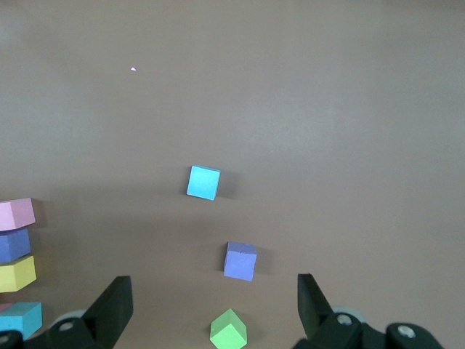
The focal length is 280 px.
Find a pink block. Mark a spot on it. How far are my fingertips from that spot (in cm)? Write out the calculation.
Where the fingertips would meet: at (215, 278), depth ~ 16.4 cm
Pink block: at (17, 214), depth ~ 60.1 cm
Forward = object depth - fingertip depth = 60.1 - 16.4 = 43.7 cm
Right of the fingertips ~ -45.8 cm
Down from the fingertips ~ 2.3 cm
Total distance = sqrt(forward**2 + right**2 + down**2) = sqrt(43.7**2 + (-45.8)**2 + 2.3**2) = 63.3 cm
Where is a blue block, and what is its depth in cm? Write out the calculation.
Location: (241, 254)
Edge pixels: (237, 278), (243, 243)
Size in pixels = sqrt((243 - 237)**2 + (278 - 243)**2) = 36 px
Physical size ~ 7.5 cm
Distance from the camera = focal length * physical size / size in pixels = 280 * 7.5 / 36 = 58.3 cm
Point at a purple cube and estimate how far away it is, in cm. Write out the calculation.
Location: (15, 246)
Edge pixels: (11, 230), (16, 259)
Size in pixels = sqrt((16 - 11)**2 + (259 - 230)**2) = 29 px
Physical size ~ 6.5 cm
Distance from the camera = focal length * physical size / size in pixels = 280 * 6.5 / 29 = 62.8 cm
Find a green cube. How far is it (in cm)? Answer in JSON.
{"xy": [228, 331], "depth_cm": 61.0}
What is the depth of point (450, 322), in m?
0.66
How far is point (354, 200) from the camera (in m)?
0.64
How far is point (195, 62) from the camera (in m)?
0.61
